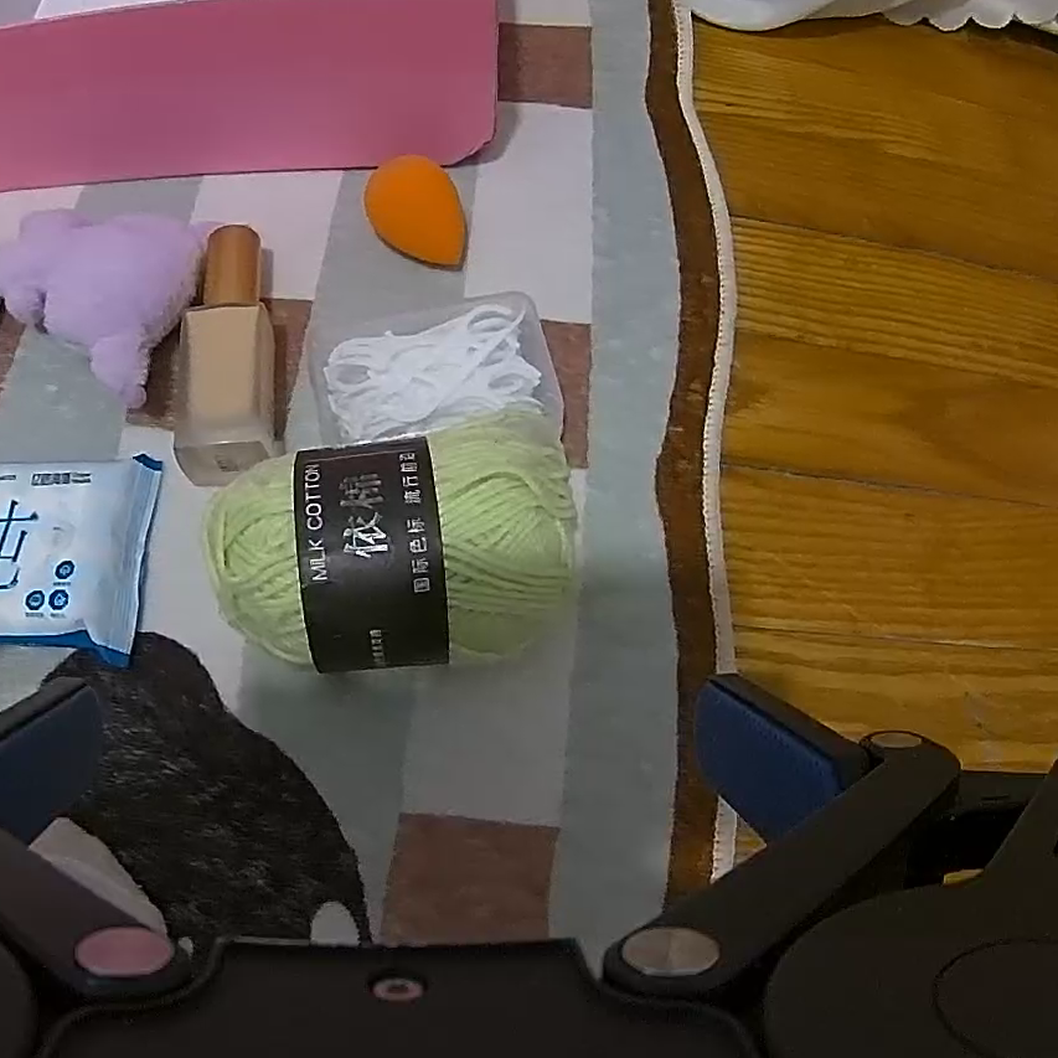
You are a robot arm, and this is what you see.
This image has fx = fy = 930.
Operator: Suppose someone at the camera is told the purple plush toy is leftward of the orange egg-shaped sponge. Were they told the truth?
Robot: Yes
Operator: Would a gripper nudging the purple plush toy straight to the image's closest side edge push it right or left?
Robot: Left
